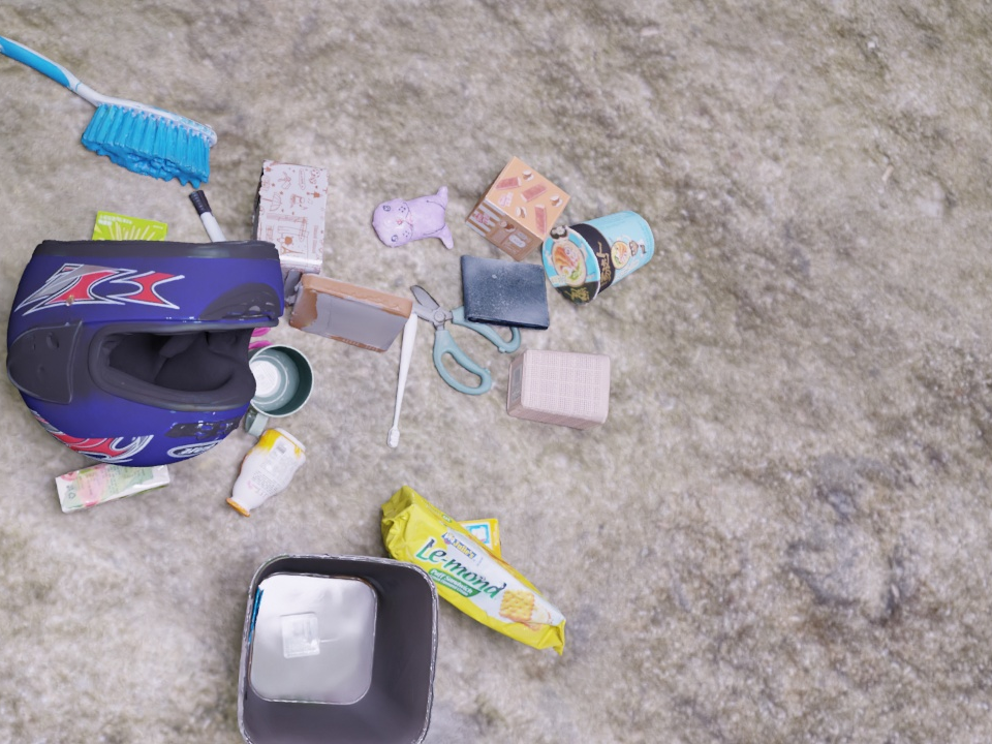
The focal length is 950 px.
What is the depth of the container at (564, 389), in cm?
122.8
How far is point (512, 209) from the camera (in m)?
1.218
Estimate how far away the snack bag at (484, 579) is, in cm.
109.3
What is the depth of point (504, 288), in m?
1.252
